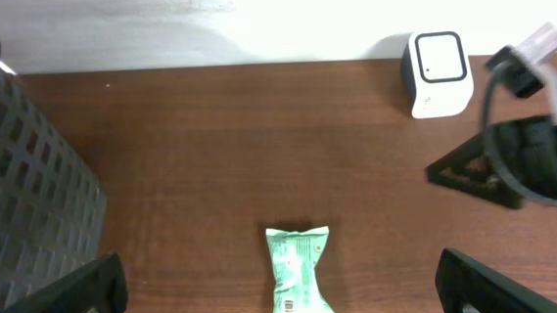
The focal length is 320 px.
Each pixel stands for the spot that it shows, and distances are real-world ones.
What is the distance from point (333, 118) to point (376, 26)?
17.8cm

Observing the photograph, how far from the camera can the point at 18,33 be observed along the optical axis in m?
0.578

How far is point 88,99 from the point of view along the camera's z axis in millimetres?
610

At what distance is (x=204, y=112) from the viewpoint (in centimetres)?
57.6

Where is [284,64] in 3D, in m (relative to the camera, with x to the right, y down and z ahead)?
(0.011, -0.180, 0.620)

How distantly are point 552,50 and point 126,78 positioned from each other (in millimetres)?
648

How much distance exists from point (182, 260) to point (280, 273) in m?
0.146

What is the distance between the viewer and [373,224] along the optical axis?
0.459 meters

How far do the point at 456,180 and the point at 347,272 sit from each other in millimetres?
213

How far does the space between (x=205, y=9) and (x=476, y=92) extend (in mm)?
494

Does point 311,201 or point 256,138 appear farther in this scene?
point 256,138

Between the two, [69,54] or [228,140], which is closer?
[228,140]

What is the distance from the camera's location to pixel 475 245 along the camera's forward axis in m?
0.434

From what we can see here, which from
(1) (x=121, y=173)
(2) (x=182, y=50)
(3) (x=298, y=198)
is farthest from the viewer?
(2) (x=182, y=50)

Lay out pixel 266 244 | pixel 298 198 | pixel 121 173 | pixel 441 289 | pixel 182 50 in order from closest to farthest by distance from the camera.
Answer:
pixel 441 289, pixel 266 244, pixel 298 198, pixel 121 173, pixel 182 50

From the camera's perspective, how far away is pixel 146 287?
438mm

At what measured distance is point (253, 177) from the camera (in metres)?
0.507

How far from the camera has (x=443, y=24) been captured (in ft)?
1.772

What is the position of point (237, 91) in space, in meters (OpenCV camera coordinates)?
(-0.077, -0.121, 0.595)

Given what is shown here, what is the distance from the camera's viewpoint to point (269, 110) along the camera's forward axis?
0.569 m

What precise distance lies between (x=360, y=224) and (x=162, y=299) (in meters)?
0.294

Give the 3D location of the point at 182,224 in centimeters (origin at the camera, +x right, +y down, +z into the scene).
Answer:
(-14.4, 10.2, 47.8)

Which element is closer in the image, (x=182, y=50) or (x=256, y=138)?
(x=256, y=138)
